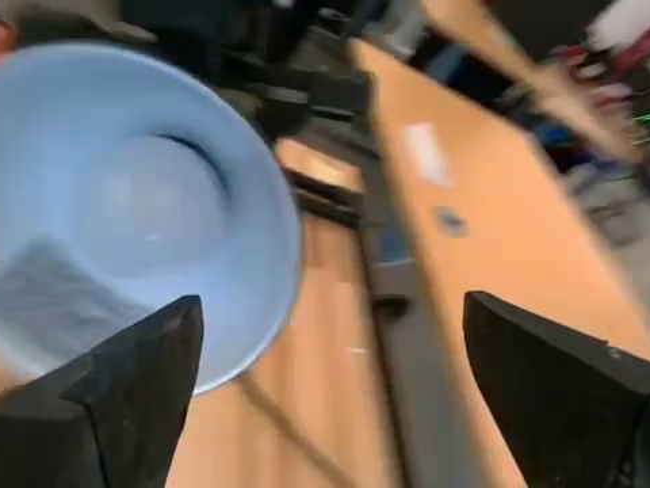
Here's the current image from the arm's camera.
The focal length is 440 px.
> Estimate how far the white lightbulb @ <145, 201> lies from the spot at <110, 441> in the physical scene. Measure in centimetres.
12.5
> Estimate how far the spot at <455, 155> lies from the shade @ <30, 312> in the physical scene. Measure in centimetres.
110.5
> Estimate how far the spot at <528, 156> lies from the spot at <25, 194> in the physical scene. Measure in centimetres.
156.3
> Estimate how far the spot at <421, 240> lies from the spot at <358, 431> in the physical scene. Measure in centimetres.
36.4
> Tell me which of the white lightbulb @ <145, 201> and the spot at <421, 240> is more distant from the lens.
spot at <421, 240>
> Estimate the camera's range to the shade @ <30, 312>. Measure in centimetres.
16.6
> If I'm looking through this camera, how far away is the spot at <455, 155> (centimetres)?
114.7
